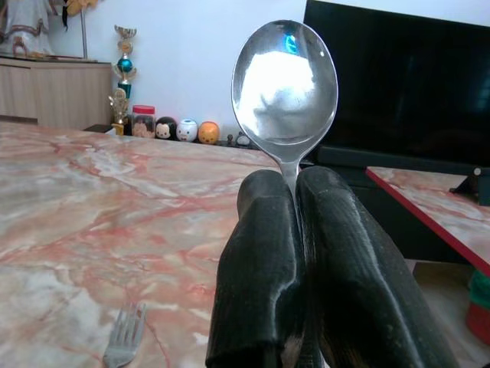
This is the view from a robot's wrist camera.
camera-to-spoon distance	114 millimeters
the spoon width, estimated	42 millimeters
